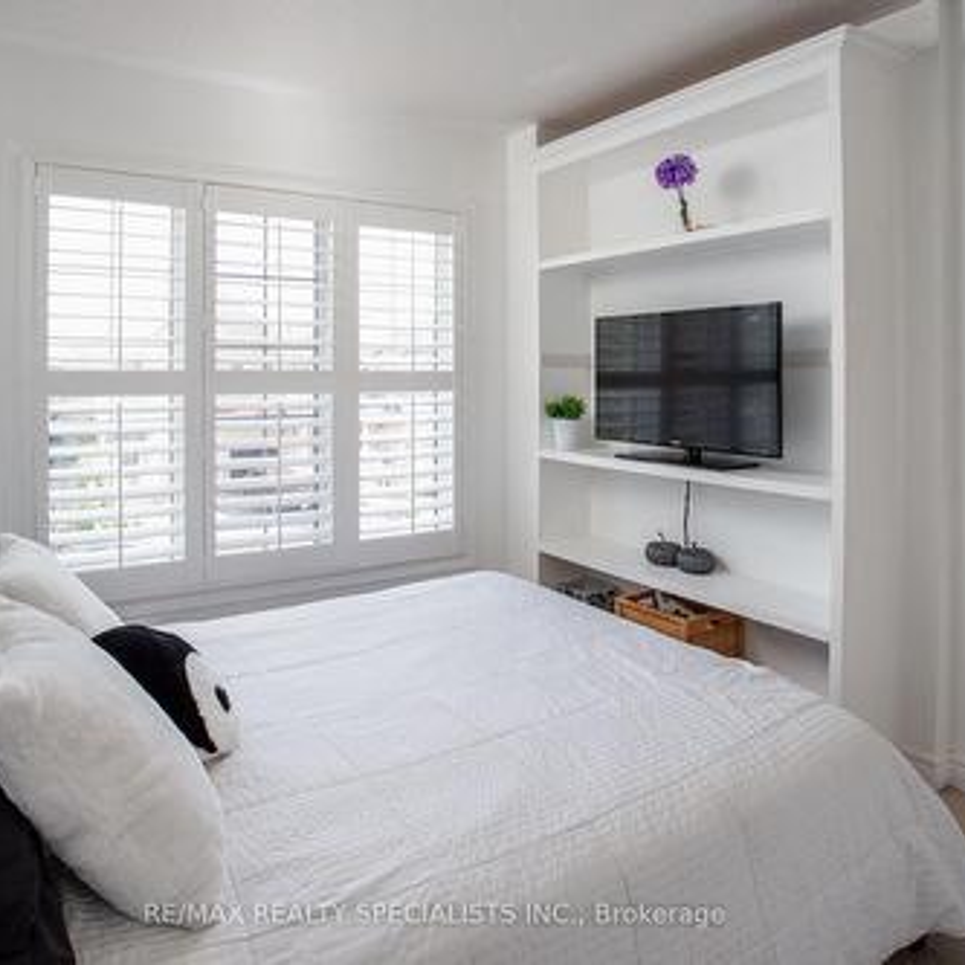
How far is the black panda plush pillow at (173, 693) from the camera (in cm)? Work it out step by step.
Endpoints: (113, 626), (231, 753)
True span ~ 31.5 cm
Apparent span = sqrt((231 - 113)**2 + (753 - 626)**2) = 173 px
Focal length ~ 780 px
Distance = focal length * true span / apparent span = 780 * 31.5 / 173 = 142.0 cm
